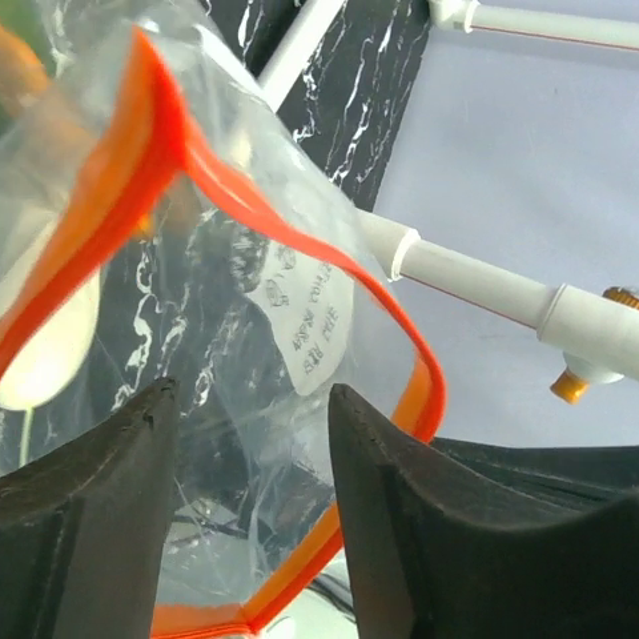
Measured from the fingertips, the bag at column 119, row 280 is 28.6 cm away.
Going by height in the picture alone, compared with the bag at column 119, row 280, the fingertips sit lower.
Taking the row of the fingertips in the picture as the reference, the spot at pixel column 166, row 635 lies below it.
